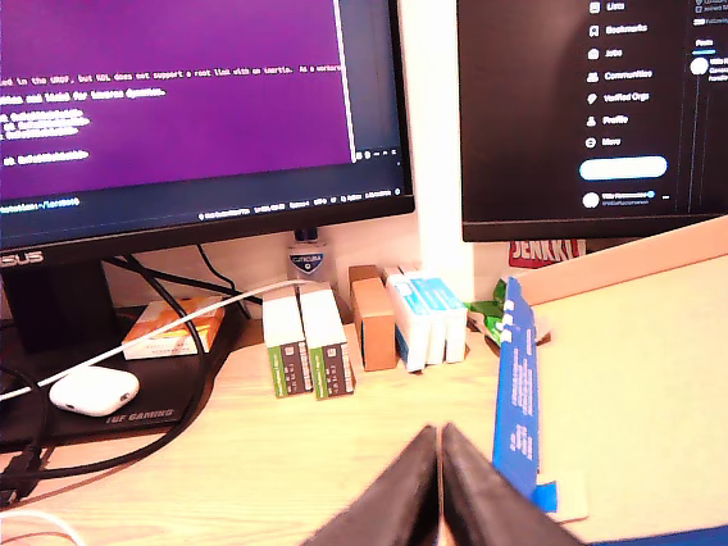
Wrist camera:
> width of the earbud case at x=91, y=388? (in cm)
6.1
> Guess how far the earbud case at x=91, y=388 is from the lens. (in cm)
45.1
